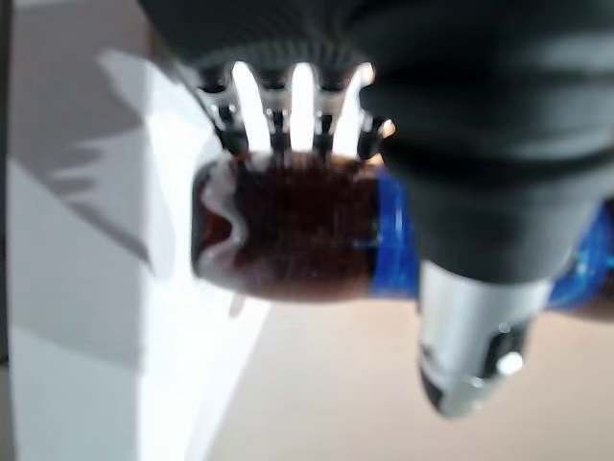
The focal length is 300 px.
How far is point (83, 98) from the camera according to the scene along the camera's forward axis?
0.091m

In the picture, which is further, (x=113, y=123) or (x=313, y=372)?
(x=313, y=372)

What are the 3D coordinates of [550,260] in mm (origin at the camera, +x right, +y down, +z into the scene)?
(49, 3, 62)

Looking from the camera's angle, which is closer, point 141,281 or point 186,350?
point 141,281

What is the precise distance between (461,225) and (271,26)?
5.6cm

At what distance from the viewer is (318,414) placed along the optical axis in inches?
20.12

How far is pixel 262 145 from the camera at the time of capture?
7.75 inches

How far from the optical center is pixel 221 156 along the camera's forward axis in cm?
14.8

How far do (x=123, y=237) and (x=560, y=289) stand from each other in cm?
20.3

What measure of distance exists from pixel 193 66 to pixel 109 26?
0.035m

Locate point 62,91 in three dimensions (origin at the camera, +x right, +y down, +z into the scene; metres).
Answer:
(-0.076, -0.047, 0.090)

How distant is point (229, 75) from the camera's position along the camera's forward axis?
103mm

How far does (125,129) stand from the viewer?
94 mm

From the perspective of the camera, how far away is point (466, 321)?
0.078 m

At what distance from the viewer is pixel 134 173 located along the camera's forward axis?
9.8cm

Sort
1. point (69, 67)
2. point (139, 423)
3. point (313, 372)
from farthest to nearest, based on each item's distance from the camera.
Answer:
1. point (313, 372)
2. point (139, 423)
3. point (69, 67)
